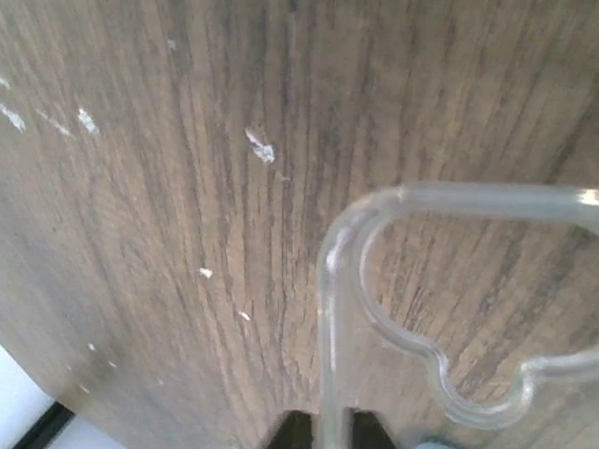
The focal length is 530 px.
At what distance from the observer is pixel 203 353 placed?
257 millimetres

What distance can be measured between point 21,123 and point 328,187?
12.4cm

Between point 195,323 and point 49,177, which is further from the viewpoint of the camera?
point 195,323

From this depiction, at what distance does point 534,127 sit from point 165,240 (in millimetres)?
138

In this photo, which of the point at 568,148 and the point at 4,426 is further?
the point at 4,426

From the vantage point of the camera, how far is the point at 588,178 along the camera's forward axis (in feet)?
0.285

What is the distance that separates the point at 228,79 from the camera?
118 millimetres

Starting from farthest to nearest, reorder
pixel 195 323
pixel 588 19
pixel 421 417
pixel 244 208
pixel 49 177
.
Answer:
pixel 195 323, pixel 49 177, pixel 421 417, pixel 244 208, pixel 588 19

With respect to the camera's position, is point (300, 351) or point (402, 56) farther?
point (300, 351)

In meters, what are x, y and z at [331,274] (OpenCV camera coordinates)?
(0.009, 0.014, 0.148)

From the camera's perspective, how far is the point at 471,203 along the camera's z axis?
0.104 m

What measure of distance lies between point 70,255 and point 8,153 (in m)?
0.064

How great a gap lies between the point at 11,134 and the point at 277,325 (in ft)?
0.393

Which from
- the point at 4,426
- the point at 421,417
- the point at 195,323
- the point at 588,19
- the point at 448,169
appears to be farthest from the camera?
the point at 4,426

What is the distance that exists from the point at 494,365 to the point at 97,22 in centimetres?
13.1

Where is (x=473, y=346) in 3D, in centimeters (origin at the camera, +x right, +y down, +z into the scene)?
(4.5, 3.2, 13.5)

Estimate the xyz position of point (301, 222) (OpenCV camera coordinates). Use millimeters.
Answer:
(1, 0, 140)

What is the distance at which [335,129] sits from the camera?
4.37 inches

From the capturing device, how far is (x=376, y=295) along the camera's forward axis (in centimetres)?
14.4

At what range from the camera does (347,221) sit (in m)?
0.129

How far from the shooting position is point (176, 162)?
0.500 ft

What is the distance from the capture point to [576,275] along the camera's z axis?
102mm

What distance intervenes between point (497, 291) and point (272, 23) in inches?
2.91
